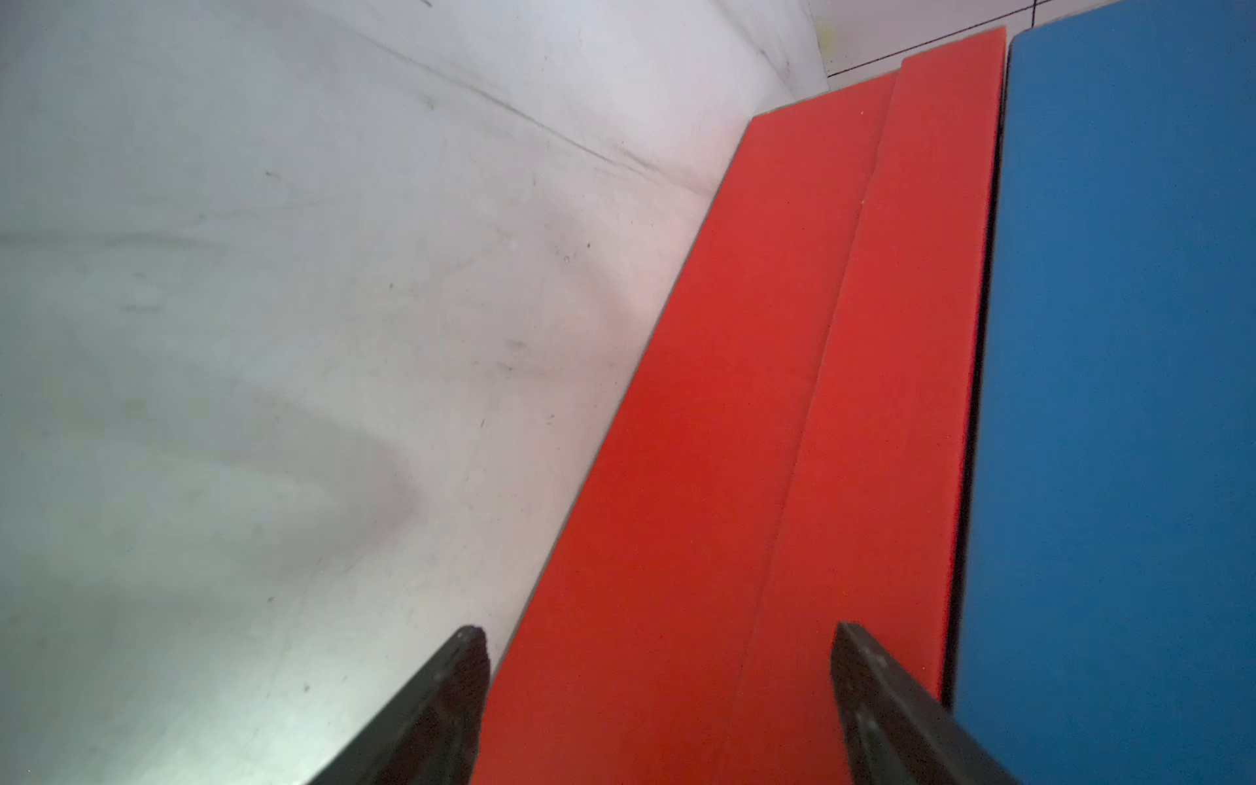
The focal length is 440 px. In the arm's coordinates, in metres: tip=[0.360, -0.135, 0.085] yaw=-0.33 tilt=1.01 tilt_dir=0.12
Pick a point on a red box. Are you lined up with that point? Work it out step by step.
Red box: at (714, 441)
Spot straight below the gripper: (463, 559)
Gap right in the picture ≈ 0.063 m
Gap up in the picture ≈ 0.030 m
Picture right, in the arm's axes = (cos(yaw), sin(yaw)) = (cos(-0.33), sin(-0.33)) = (0.946, -0.324)
Picture up, in the arm's axes = (-sin(yaw), cos(yaw)) = (0.324, 0.946)
Move = gap right × picture right + gap up × picture up = 0.063 × (0.946, -0.324) + 0.030 × (0.324, 0.946) = (0.069, 0.008) m
Target = tip + move = (0.360, -0.135) + (0.069, 0.008) = (0.429, -0.127) m
Distance to move = √(0.069² + 0.008²) = 0.069 m
Lined up (within 0.02 m)? 0.069 ≥ 0.02, so no
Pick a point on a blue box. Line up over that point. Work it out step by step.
Blue box: at (1122, 340)
Spot straight below the gripper: (463, 559)
Gap right in the picture ≈ 0.084 m
Gap up in the picture ≈ 0.060 m
Picture right, in the arm's axes = (cos(yaw), sin(yaw)) = (cos(-0.33), sin(-0.33)) = (0.946, -0.324)
Picture up, in the arm's axes = (-sin(yaw), cos(yaw)) = (0.324, 0.946)
Move = gap right × picture right + gap up × picture up = 0.084 × (0.946, -0.324) + 0.060 × (0.324, 0.946) = (0.099, 0.030) m
Target = tip + move = (0.360, -0.135) + (0.099, 0.030) = (0.459, -0.105) m
Distance to move = √(0.099² + 0.030²) = 0.103 m
Already lined up (within 0.02 m)? 0.103 ≥ 0.02, so no
